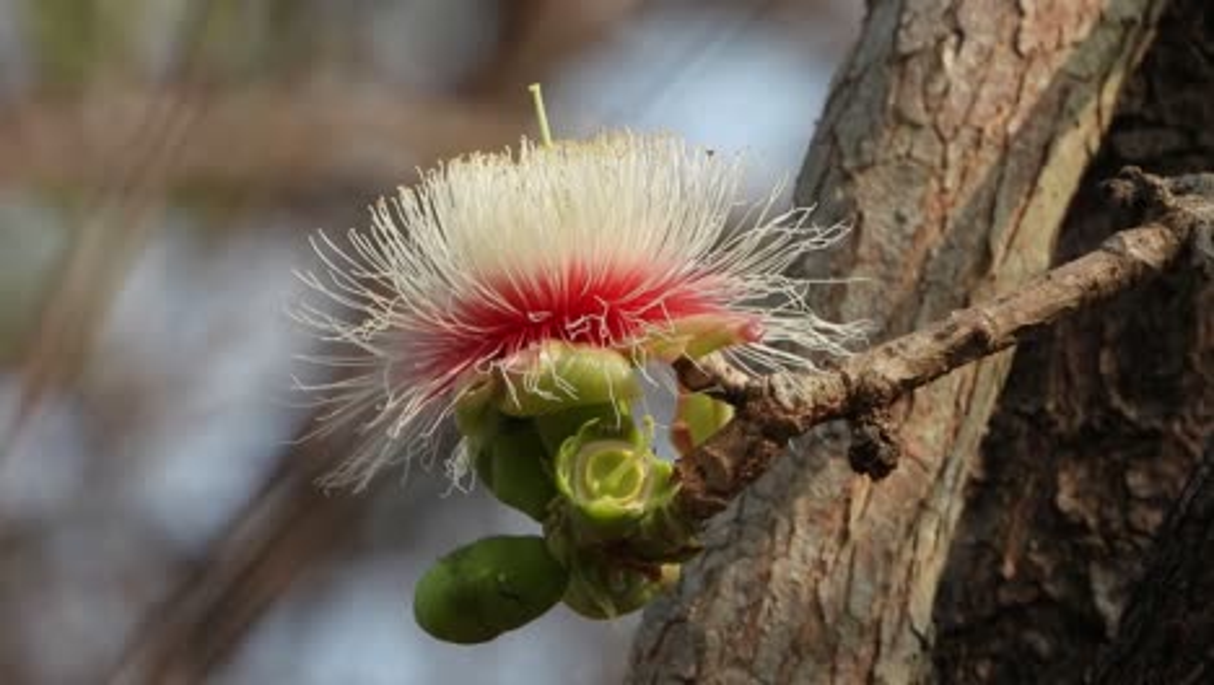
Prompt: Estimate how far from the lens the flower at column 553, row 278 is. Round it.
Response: The camera is 45 centimeters from the flower at column 553, row 278.

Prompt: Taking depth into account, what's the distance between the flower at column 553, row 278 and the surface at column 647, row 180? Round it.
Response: Around 2 centimeters, point to point.

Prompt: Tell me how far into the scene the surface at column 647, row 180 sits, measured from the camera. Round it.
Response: I'd say 45 centimeters.

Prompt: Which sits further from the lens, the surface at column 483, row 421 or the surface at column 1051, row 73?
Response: Looks like the surface at column 1051, row 73.

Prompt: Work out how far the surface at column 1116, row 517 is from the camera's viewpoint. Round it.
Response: The surface at column 1116, row 517 sits about 58 centimeters away.

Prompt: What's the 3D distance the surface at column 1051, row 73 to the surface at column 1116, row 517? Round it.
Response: About 8 centimeters, straight-line.

